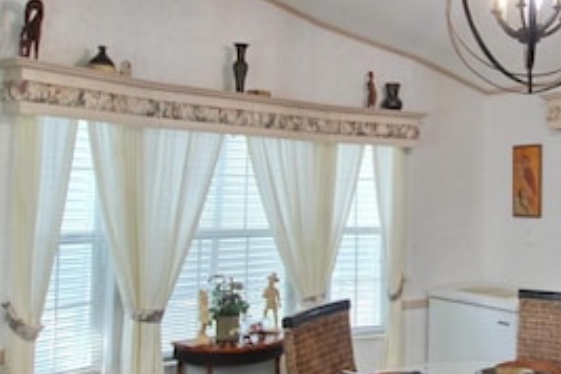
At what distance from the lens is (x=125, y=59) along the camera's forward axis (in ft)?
12.3

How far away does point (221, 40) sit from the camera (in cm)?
401

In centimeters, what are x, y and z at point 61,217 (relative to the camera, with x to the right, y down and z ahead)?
(-105, 15, 356)

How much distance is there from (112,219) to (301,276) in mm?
1201

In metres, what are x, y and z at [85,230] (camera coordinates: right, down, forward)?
(-1.00, 0.23, 3.77)

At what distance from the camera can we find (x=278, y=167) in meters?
4.14

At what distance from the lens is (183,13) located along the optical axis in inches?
153

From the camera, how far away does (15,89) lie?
3.31m

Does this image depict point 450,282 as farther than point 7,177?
Yes

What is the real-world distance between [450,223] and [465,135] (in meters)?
0.72

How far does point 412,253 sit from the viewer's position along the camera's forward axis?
4669 millimetres

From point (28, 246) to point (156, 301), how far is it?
72 cm

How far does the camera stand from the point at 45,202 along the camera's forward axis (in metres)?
3.52

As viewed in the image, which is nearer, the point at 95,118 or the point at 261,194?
the point at 95,118

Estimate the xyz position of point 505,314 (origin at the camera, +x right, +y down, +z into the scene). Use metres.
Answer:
(1.54, 0.88, 4.10)

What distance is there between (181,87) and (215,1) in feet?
2.11

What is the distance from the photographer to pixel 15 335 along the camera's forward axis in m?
3.42

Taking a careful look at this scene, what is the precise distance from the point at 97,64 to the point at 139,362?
1607 mm

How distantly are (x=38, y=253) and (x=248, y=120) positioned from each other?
1.28m

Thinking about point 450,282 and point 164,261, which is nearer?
point 164,261

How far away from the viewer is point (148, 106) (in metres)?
3.66
